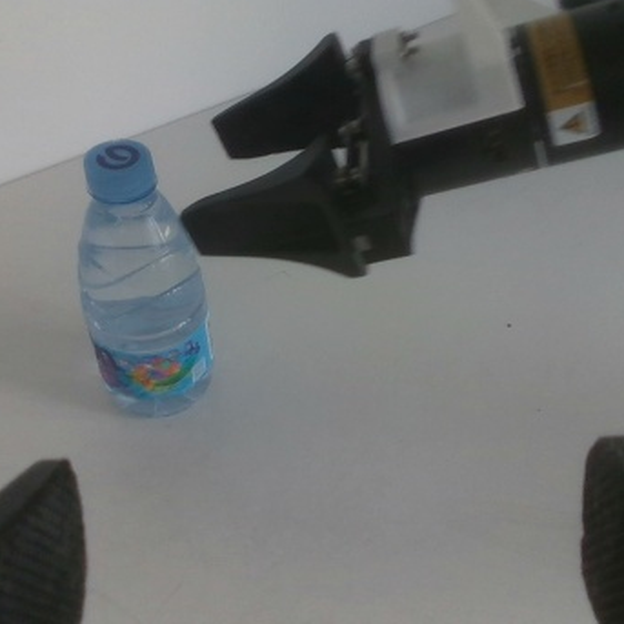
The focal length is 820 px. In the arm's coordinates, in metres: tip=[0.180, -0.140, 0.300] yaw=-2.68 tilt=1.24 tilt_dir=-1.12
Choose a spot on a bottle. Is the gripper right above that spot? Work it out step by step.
Bottle: at (142, 297)
Where the gripper would land: below the image
Error right in the image ≈ -0.089 m
Error up in the image ≈ 0.248 m
Image right, in the arm's axes = (cos(yaw), sin(yaw)) = (cos(-2.68), sin(-2.68)) = (-0.895, -0.445)
Image up, in the arm's axes = (-sin(yaw), cos(yaw)) = (0.445, -0.895)
Move = error right · image right + error up · image up = -0.089 · (-0.895, -0.445) + 0.248 · (0.445, -0.895) = (0.190, -0.182) m
New position = tip + move = (0.180, -0.140) + (0.190, -0.182) = (0.370, -0.322) m
Distance to move = √(0.190² + (-0.182)²) = 0.263 m
Lined up (within 0.02 m)? 0.263 ≥ 0.02, so no
